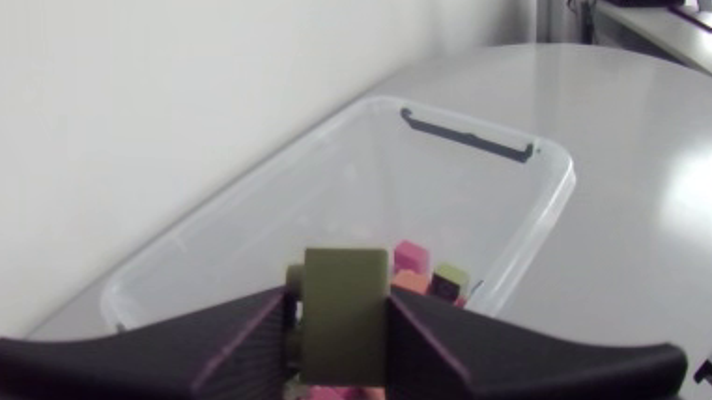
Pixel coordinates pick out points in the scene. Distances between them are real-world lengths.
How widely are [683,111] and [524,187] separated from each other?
558 millimetres

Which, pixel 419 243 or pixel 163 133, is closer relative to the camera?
pixel 419 243

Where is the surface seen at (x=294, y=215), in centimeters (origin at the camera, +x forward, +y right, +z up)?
(33.1, -4.8, -1.3)

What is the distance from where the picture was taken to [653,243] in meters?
0.397

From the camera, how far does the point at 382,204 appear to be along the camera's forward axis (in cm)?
40.5

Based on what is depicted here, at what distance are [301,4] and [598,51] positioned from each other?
66.8 cm

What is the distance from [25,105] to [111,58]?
119 mm

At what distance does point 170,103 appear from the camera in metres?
0.505

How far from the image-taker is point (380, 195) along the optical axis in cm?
40.0

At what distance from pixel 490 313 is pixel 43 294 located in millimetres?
533

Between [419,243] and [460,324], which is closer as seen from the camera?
[460,324]

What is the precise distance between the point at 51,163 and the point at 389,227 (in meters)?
0.395

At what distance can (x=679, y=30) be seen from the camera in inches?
34.90

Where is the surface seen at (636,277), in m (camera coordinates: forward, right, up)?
(0.372, 0.296, -0.084)

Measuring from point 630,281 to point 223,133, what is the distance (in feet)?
1.827

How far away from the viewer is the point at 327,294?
94 mm

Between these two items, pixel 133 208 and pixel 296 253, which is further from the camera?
pixel 133 208

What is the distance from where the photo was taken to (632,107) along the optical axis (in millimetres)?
612

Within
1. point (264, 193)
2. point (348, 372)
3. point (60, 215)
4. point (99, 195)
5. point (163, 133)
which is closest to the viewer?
point (348, 372)

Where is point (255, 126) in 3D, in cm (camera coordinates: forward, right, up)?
(62.6, -15.4, 11.2)

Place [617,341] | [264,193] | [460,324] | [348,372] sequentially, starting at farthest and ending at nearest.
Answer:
[617,341], [264,193], [348,372], [460,324]

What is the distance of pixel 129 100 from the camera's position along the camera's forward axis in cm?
45.9

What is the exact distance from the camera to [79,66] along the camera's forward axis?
39.2 centimetres
